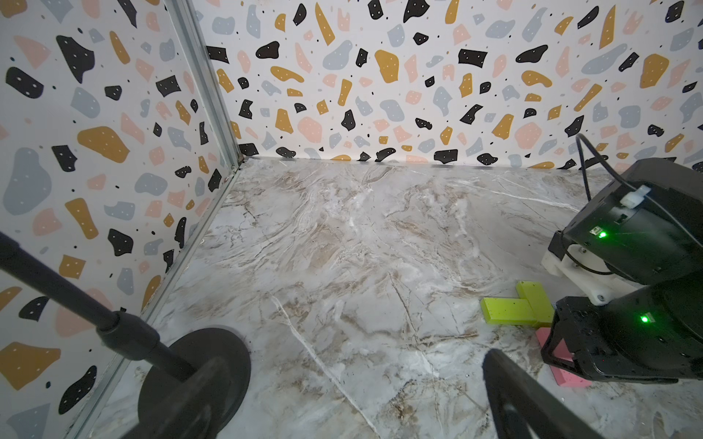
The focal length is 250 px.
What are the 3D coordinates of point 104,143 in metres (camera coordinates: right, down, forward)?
(-0.311, -0.103, 0.315)

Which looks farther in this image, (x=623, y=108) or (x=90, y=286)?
(x=623, y=108)

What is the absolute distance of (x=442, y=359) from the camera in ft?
0.975

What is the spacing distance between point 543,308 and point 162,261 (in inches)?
22.88

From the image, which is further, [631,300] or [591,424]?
[591,424]

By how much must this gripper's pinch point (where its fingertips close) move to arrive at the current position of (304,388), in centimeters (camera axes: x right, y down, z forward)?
(-4.8, 11.8, 18.2)

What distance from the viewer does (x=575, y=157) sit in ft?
1.824

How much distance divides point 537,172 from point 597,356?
17.72 inches

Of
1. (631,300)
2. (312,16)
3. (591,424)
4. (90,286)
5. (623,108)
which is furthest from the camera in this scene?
(623,108)

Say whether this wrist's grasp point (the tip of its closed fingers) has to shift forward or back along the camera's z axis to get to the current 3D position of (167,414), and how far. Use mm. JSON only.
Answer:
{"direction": "back", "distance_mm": 35}

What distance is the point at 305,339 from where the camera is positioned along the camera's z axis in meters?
0.312

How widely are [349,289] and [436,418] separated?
0.169 m

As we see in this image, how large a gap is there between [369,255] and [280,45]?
1.263ft

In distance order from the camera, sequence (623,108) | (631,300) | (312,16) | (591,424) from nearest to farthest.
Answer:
1. (631,300)
2. (591,424)
3. (312,16)
4. (623,108)

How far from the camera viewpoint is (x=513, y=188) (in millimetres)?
506

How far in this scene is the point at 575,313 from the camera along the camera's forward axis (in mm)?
231

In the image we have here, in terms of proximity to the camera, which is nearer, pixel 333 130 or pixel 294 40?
pixel 294 40

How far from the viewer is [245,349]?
29.9cm

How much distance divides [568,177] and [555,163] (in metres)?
0.053

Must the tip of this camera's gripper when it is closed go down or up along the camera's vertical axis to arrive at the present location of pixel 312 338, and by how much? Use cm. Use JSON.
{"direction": "down", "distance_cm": 8.0}

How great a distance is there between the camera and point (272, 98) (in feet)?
1.648

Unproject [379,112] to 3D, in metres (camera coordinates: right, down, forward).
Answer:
(0.066, -0.226, 0.509)

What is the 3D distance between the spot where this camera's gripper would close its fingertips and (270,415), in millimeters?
230

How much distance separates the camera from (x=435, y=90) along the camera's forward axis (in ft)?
1.575

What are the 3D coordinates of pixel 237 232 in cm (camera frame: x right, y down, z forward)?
(-19.0, 0.7, 42.5)

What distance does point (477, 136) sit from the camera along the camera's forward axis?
53.4 cm

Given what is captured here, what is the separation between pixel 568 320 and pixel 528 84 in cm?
43.3
